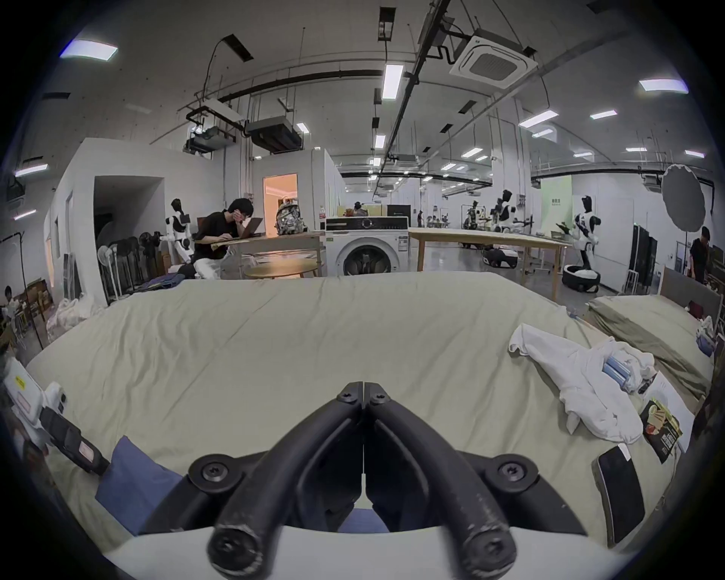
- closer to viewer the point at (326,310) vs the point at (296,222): The point at (326,310).
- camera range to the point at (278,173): 5.67m.
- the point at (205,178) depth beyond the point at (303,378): 4.06m.
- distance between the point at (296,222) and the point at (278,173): 5.44m.
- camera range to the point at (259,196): 5.87m.
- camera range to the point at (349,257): 1.55m.
